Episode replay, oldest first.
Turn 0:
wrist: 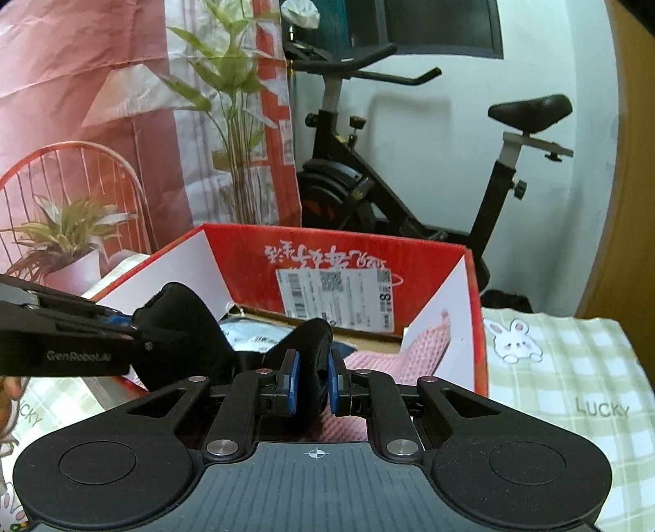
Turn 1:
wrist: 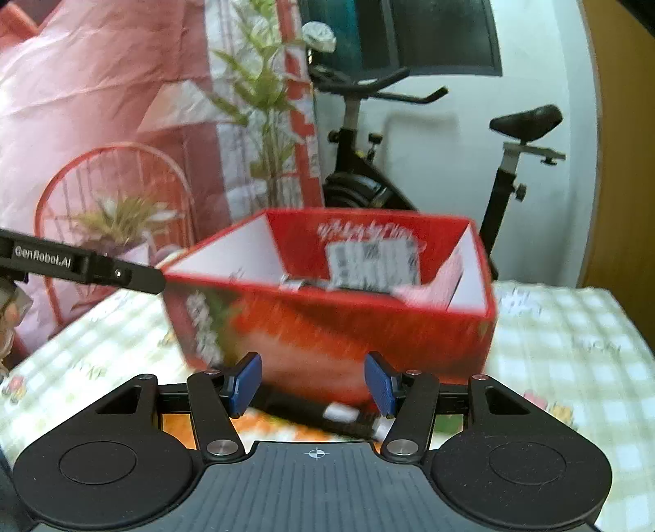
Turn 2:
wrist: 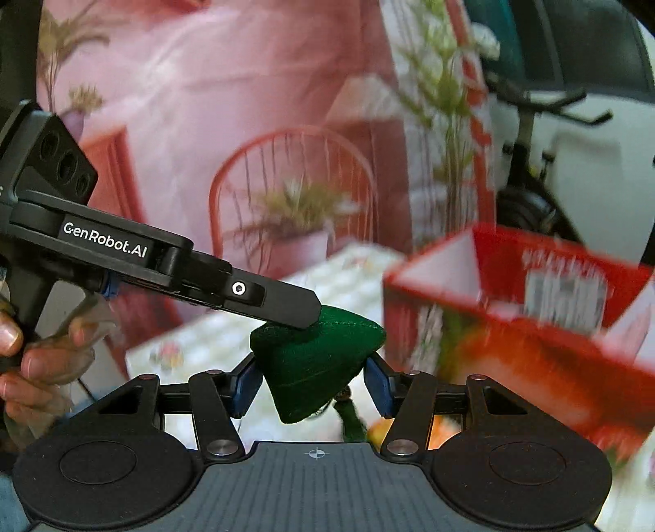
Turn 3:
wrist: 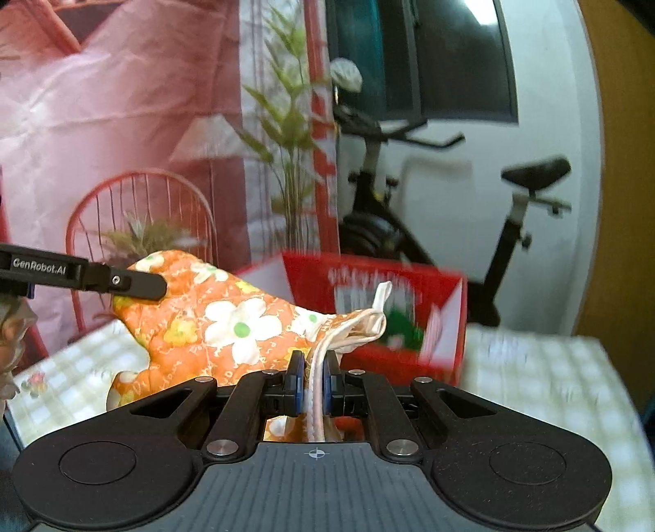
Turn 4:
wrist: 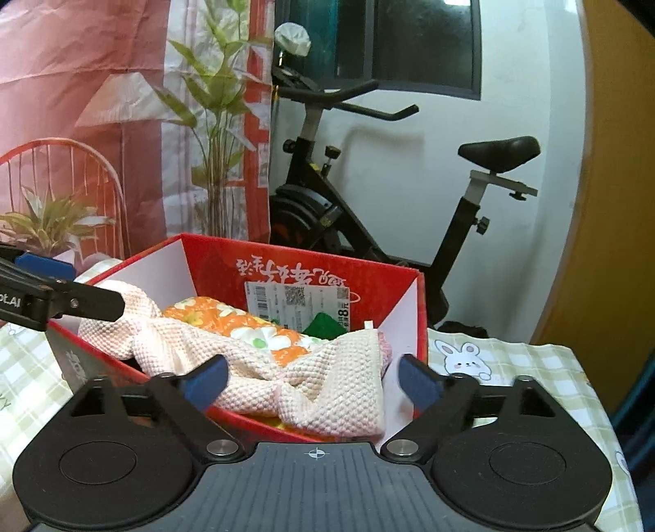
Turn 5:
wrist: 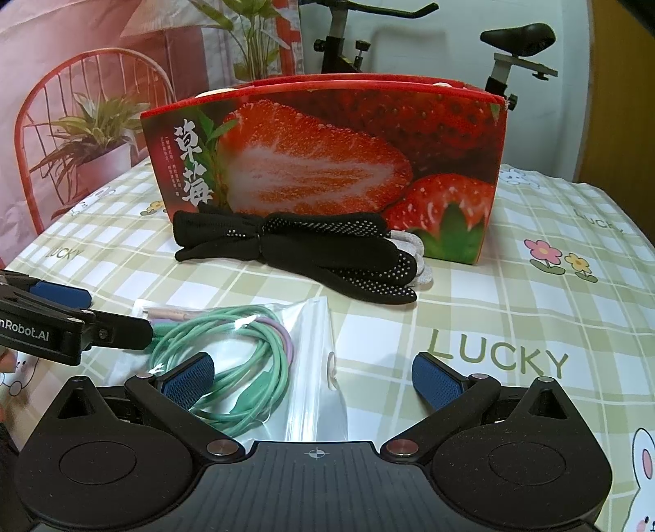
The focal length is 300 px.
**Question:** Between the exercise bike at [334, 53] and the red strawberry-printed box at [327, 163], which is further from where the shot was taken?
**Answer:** exercise bike

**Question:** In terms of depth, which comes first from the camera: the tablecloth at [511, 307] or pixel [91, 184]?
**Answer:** tablecloth at [511, 307]

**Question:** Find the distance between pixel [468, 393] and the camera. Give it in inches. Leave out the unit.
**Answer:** 3

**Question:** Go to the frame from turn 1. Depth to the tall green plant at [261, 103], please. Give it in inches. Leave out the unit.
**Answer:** 31

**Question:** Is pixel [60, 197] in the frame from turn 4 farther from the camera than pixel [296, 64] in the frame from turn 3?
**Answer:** No

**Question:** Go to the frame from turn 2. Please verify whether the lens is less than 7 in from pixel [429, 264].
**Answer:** No

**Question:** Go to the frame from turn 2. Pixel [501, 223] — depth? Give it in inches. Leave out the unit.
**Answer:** 39

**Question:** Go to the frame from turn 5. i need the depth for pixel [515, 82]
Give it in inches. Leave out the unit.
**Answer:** 30

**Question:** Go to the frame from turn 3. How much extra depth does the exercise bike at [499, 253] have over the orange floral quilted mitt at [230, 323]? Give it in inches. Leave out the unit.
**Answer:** 27

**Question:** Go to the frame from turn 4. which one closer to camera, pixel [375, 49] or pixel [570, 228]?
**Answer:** pixel [570, 228]

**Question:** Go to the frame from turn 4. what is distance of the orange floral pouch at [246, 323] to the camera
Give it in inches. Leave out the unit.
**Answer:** 11

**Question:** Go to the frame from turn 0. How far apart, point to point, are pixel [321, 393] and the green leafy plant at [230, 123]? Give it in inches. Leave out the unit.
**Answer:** 31

